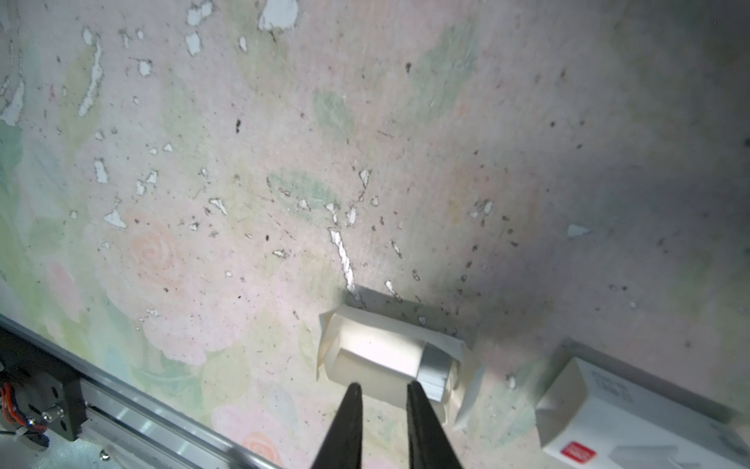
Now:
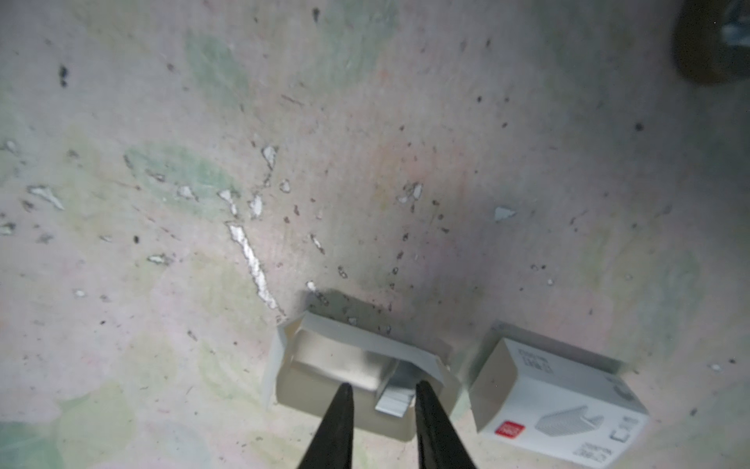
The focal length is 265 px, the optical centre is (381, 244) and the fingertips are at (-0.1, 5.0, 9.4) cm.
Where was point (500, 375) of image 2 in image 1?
[568, 394]
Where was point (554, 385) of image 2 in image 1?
[634, 416]
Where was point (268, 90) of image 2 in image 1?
[368, 127]
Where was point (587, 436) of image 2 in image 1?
out of view
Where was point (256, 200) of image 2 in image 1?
[352, 212]
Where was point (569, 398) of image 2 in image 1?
[654, 434]
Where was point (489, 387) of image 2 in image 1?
[556, 406]
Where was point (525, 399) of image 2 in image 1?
[597, 423]
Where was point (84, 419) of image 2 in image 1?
[219, 368]
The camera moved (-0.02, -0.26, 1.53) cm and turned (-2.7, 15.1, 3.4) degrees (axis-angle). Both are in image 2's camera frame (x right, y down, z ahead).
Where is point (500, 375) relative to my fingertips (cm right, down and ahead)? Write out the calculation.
Match in image 1: (568, 394)
Lens distortion: small
Without the rotation = (568, 394) rotated by (2.7, -15.1, -3.4) degrees = (482, 352)
Shift in y = 352 - 375 = -23 px
Pixels from centre = 352 - 244 = 108 px
Depth = (focal length * move down - pixels from centre * move ahead) / shift = (265 * (-0.26) - 108 * 1.53) / (-23) = (-68.9 - 165.24) / (-23) = -234.14 / (-23) = 10.2 cm
Right of the camera: about 4.6 cm
Down from the camera: about 4.7 cm
Offset = (right, down, depth) - fingertips = (4.6, 4.7, 10.2) - (-0.1, 5.0, 9.4) = (4.7, -0.3, 0.8) cm
Is that point where the fingertips would close? maybe
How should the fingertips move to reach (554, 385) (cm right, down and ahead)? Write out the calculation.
Match in image 1: (634, 416)
Lens distortion: small
Without the rotation = (634, 416) rotated by (2.7, -15.1, -3.4) degrees = (528, 360)
Shift in x = 528 - 554 = -26 px
Pixels from centre = 528 - 381 = 147 px
Depth = (focal length * move right - pixels from centre * move ahead) / shift = (265 * (-0.02) - 147 * 1.53) / (-26) = (-5.3 - 224.91) / (-26) = -230.21 / (-26) = 8.9 cm
Right of the camera: about 5.8 cm
Down from the camera: about 4.4 cm
Offset = (right, down, depth) - fingertips = (5.8, 4.4, 8.9) - (-0.1, 5.0, 9.4) = (5.9, -0.6, -0.5) cm
Is that point where the fingertips would close? no
